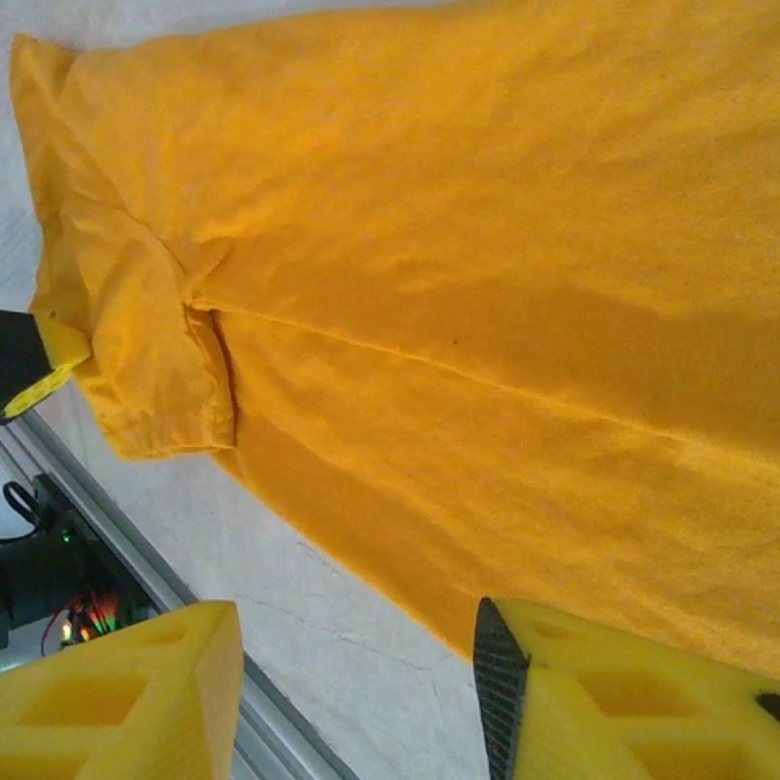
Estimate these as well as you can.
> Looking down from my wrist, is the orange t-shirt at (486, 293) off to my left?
No.
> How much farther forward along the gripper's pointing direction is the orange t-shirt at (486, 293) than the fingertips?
12.5cm.
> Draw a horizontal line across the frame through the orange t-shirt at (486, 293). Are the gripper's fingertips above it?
No.
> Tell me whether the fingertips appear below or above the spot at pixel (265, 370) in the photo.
Below.
